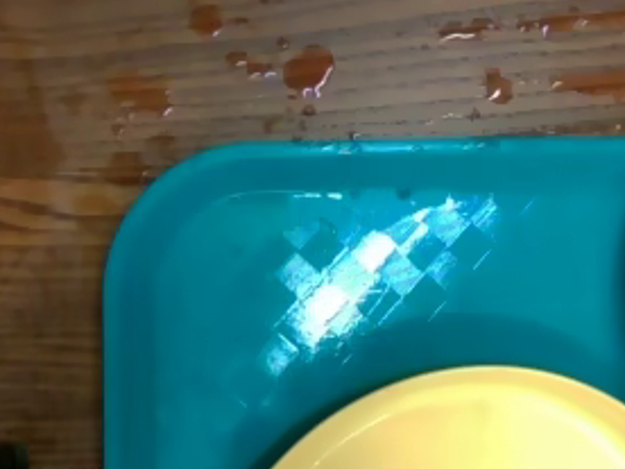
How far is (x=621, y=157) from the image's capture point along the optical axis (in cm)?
25.6

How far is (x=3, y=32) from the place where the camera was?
25.9cm

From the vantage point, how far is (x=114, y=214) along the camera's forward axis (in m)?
0.257

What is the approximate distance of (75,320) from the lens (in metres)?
0.255

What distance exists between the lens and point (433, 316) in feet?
0.850

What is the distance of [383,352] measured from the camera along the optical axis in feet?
0.844

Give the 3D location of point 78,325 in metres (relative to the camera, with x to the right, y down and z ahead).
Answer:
(-0.077, 0.030, 0.254)

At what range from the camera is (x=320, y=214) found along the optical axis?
25.8 cm

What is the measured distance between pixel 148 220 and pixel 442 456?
0.418ft

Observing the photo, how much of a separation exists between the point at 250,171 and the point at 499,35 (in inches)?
4.24

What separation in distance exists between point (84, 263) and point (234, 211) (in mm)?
52

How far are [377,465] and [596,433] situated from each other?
7.8 centimetres

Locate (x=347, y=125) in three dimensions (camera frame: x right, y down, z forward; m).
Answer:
(0.013, -0.039, 0.265)

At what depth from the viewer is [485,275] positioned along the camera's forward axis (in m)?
0.261

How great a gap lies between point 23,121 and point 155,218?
57 mm

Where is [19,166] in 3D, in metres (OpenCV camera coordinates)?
(-0.097, -0.023, 0.257)

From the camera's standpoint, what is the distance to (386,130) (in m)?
0.265

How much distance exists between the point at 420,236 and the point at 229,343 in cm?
7.5
